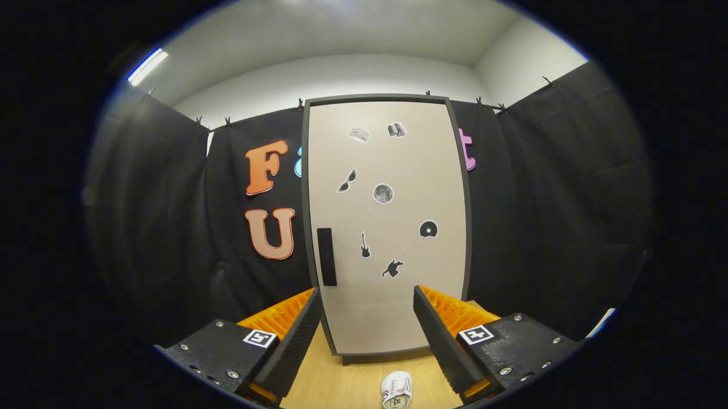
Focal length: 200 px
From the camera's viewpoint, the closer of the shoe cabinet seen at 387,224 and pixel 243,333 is pixel 243,333.
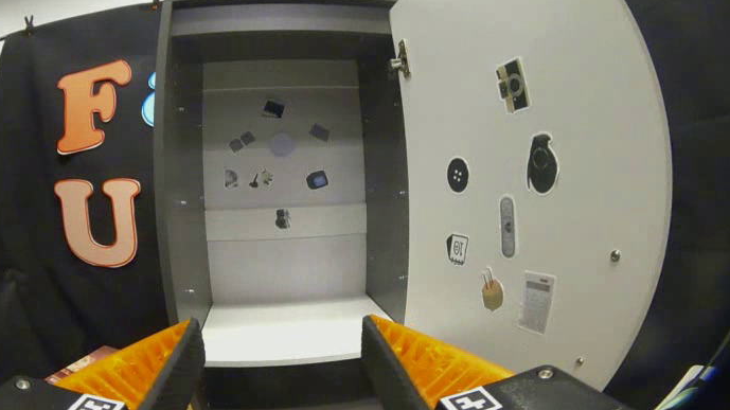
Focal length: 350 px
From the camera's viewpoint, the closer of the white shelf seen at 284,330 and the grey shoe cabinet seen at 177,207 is the grey shoe cabinet.
